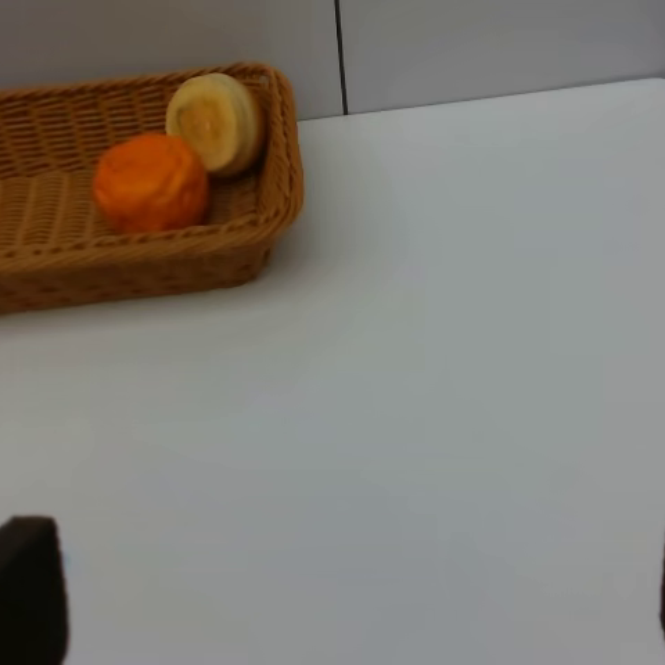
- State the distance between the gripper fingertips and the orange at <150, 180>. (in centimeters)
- About 44.5cm from the orange at <150, 180>.
